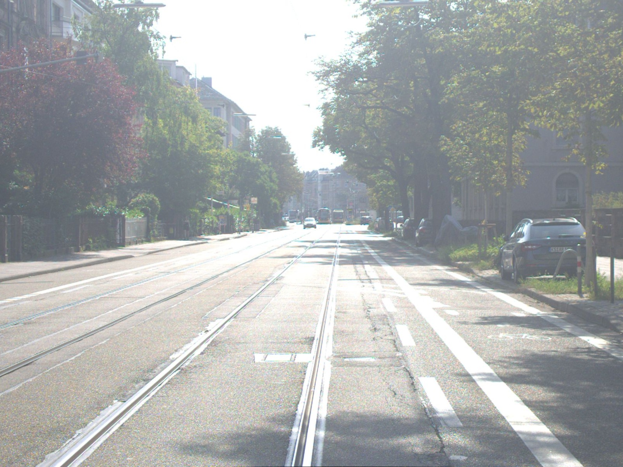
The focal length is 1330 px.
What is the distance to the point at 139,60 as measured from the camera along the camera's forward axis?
7411 cm

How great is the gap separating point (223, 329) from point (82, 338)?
2.50m

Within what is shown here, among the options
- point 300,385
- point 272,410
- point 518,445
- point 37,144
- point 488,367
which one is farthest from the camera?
point 37,144

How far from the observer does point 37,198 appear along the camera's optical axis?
63.9 m

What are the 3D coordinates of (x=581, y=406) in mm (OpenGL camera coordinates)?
(2360, -1503, -11631)

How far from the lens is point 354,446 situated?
942 cm

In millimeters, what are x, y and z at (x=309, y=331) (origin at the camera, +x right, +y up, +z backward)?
(-33, -1388, -19073)

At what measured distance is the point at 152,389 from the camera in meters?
12.7

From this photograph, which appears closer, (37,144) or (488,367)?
(488,367)

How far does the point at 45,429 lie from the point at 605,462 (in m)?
4.10

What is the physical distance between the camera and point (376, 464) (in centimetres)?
872

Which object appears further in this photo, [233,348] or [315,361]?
[233,348]

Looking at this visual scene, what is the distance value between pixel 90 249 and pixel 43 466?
50465 mm

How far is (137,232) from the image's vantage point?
237ft

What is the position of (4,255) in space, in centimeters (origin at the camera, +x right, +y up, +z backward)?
(-1013, -74, -4417)

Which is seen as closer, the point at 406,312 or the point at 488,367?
the point at 488,367

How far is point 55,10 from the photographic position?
3112 inches

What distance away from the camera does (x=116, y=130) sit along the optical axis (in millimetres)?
54786

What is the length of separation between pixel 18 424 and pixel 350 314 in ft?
42.0

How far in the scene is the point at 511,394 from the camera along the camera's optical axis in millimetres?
12300

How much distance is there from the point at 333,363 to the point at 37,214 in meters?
39.4

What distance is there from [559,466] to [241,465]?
208 centimetres

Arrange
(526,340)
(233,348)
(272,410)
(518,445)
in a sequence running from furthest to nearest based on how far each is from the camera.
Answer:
(526,340) → (233,348) → (272,410) → (518,445)
